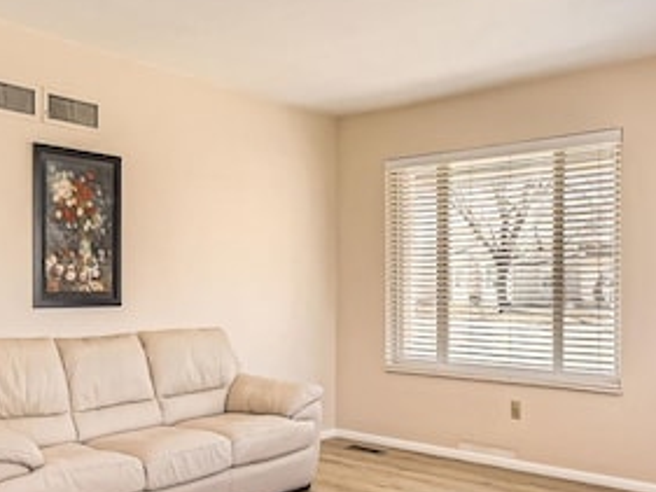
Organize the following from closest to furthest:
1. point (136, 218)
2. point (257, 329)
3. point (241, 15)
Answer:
point (241, 15) < point (136, 218) < point (257, 329)

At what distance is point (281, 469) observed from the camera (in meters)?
3.94

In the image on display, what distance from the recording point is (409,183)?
18.0 feet

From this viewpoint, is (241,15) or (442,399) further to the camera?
(442,399)

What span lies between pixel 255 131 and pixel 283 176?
16.0 inches

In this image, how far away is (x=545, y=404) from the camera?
4679mm

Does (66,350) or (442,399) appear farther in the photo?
(442,399)

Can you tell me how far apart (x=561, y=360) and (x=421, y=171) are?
169cm

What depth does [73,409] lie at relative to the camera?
363 cm

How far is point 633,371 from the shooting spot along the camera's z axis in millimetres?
4369

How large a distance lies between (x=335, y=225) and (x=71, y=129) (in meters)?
2.41

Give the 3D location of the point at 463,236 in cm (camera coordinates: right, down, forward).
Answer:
(94, -5, 516)

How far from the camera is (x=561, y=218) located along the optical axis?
15.4ft

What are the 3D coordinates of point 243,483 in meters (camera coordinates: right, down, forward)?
(-0.45, 1.27, 3.71)

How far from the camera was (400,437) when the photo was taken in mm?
5354

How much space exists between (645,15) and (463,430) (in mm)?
2808

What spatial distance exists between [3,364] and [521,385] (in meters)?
3.20

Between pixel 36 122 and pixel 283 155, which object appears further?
pixel 283 155

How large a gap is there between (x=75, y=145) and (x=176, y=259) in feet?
3.17

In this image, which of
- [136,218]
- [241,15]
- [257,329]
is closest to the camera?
[241,15]

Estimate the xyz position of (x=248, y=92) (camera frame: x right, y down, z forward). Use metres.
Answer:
(-0.57, -1.07, 5.13)

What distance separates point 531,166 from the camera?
15.9 feet

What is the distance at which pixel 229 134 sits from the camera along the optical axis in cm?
505
